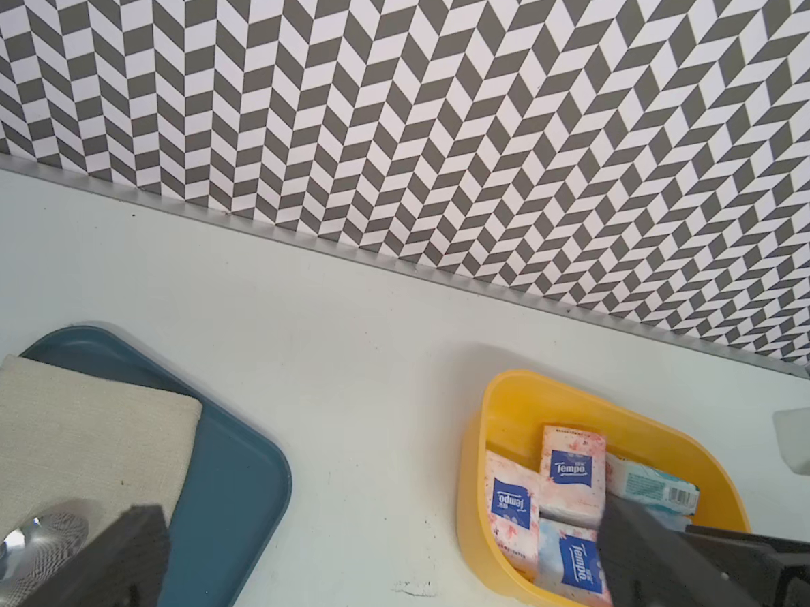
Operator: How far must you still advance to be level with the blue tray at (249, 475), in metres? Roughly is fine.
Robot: 0.18 m
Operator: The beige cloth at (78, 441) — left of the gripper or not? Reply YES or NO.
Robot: YES
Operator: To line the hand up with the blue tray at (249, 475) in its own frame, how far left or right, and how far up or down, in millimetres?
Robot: left: 79 mm; down: 221 mm
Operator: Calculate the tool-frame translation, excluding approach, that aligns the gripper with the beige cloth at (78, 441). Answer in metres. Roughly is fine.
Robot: left: 0.19 m; down: 0.17 m
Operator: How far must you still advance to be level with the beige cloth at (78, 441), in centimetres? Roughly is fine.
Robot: 17 cm
